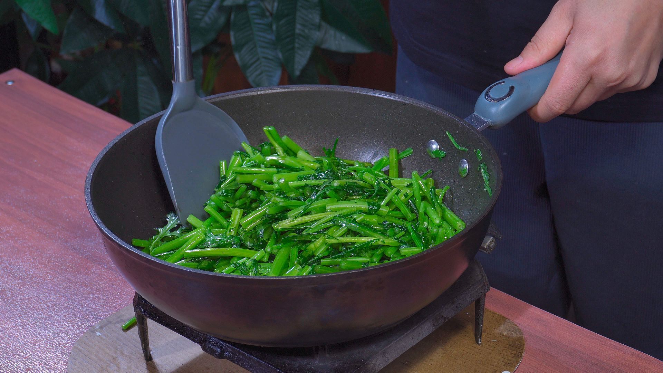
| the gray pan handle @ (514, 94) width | 2.8 centimeters |
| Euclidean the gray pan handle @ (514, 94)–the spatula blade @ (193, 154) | 25.4 centimeters |
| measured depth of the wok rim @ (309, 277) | 51.4 centimeters |
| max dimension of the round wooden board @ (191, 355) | 33.4 centimeters |
